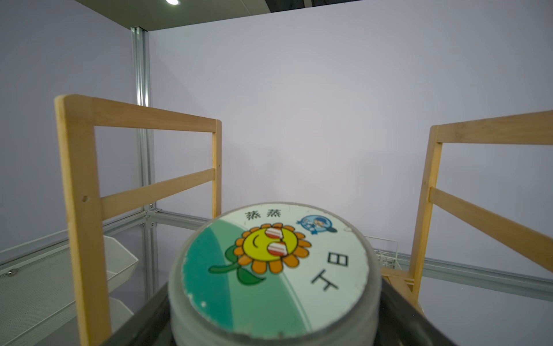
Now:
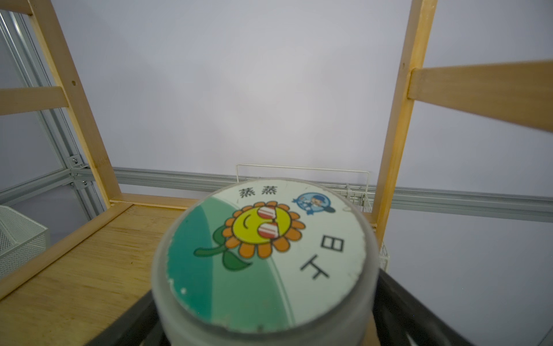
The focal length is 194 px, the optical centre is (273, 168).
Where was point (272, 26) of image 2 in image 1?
[327, 133]
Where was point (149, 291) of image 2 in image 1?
on the gripper
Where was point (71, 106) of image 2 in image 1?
[216, 179]
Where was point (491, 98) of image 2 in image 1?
[468, 216]
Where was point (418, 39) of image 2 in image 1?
[432, 173]
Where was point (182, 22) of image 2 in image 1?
[264, 124]
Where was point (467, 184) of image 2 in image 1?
[481, 261]
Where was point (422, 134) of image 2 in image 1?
[438, 216]
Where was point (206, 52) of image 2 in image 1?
[277, 142]
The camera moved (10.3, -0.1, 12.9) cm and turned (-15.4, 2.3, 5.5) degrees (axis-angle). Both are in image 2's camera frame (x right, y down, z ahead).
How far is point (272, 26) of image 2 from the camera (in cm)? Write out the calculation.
In image 1: (327, 133)
Lens distortion: small, but non-square pixels can throw off triangulation
Depth by eye ≈ 31.9 cm
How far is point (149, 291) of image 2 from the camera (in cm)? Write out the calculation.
In image 1: it moves with the camera, so can't triangulate
Depth by eye ≈ 7.9 cm
